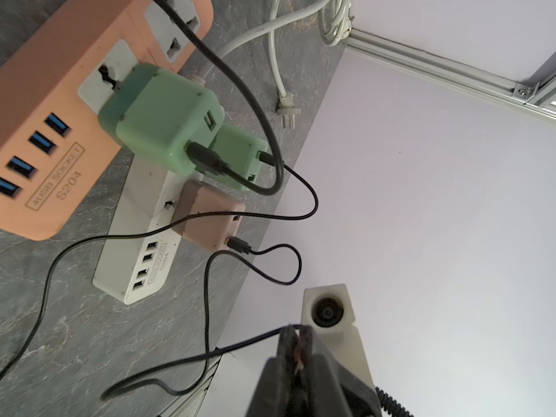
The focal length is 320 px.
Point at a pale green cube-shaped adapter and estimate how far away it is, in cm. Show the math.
Location: (162, 112)
Endpoints: (140, 154), (185, 78)
Size in pixels = sqrt((185 - 140)^2 + (154 - 78)^2) = 88 px
Real size: about 4.2 cm
Depth = focal length * real size / size in pixels = 320 * 4.2 / 88 = 15.3 cm
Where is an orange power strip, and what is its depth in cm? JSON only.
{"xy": [14, 159], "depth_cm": 13.2}
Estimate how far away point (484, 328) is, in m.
0.637
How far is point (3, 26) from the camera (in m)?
0.135
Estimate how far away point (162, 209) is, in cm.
23.6
